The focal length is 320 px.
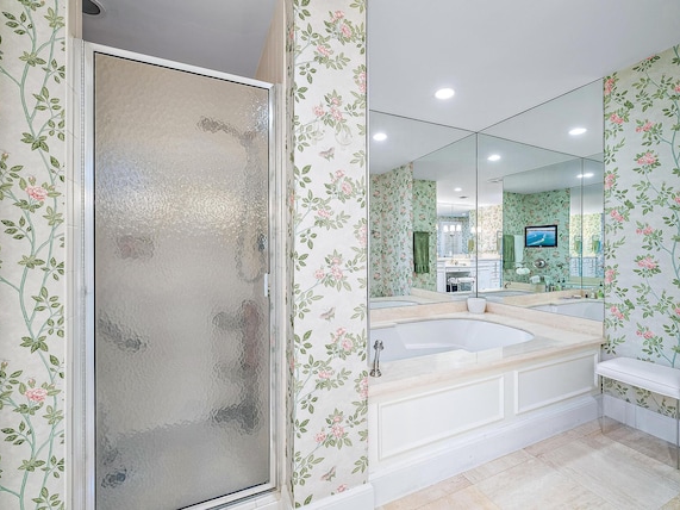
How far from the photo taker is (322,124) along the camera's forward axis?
1.40 m

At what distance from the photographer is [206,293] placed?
143 cm

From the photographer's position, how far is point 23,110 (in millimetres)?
1064

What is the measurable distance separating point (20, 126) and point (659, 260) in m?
3.26

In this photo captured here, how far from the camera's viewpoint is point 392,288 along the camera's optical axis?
115 inches

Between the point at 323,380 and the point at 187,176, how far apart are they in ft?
3.44

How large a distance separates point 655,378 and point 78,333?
113 inches

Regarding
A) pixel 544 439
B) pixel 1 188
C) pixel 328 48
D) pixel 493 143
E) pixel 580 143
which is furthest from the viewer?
pixel 493 143

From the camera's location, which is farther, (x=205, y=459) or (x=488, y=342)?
(x=488, y=342)

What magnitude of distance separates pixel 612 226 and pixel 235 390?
2.71m

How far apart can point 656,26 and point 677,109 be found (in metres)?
0.53

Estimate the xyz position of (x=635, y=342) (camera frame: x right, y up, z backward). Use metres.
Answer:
(2.04, -0.60, -2.14)

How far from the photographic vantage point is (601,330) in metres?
2.33

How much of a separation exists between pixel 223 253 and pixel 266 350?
1.64 feet

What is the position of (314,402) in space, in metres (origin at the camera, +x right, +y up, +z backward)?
(-0.10, -0.63, -1.38)

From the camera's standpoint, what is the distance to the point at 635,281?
214 centimetres

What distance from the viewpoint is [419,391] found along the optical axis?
1.68m

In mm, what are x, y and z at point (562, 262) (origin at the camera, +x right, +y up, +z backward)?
(1966, -68, -2754)

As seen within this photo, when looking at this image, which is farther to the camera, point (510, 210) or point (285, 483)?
point (510, 210)

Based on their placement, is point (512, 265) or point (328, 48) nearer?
point (328, 48)

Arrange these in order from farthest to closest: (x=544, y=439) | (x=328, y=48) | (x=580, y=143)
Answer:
(x=580, y=143), (x=544, y=439), (x=328, y=48)

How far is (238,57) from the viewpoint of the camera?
2.22 metres

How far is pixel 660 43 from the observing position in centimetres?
187
